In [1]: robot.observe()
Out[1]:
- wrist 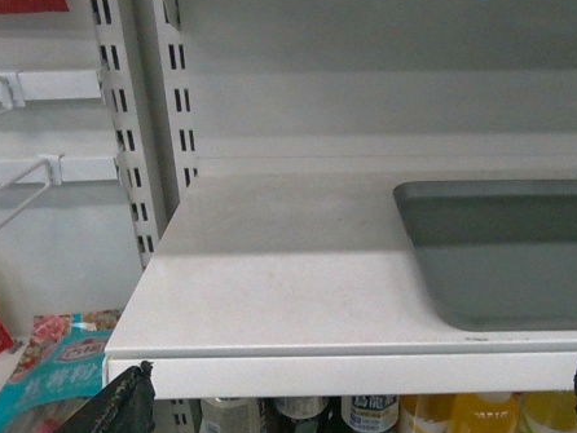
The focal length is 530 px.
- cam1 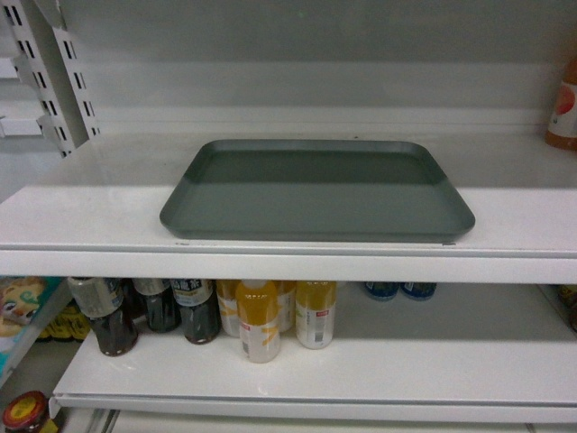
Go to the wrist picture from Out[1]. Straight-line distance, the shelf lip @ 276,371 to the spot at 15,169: 47.9 cm.
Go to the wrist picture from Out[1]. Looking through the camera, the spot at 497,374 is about 35.2 cm away.
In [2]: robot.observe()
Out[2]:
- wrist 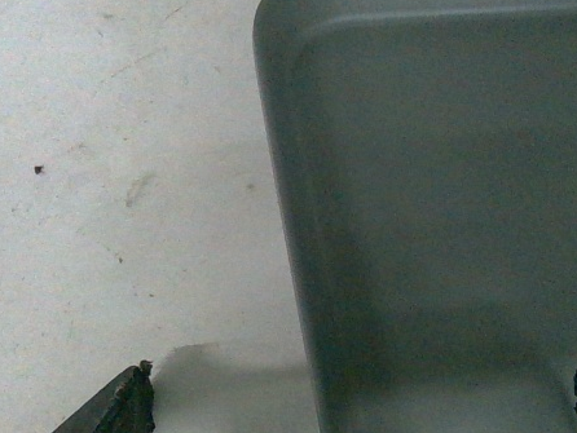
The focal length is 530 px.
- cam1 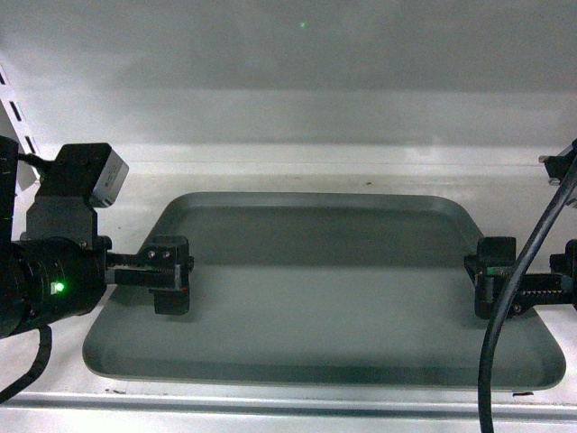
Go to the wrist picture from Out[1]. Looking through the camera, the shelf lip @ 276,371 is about 35.7 cm away.
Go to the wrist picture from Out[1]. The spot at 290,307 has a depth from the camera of 40.8 cm.
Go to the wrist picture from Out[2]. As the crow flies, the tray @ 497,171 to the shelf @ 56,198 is 11.4 cm.
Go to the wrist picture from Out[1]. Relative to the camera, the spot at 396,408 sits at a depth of 53.7 cm.
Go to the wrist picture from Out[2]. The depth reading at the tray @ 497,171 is 13.8 cm.
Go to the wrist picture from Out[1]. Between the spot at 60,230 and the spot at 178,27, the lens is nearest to the spot at 178,27.
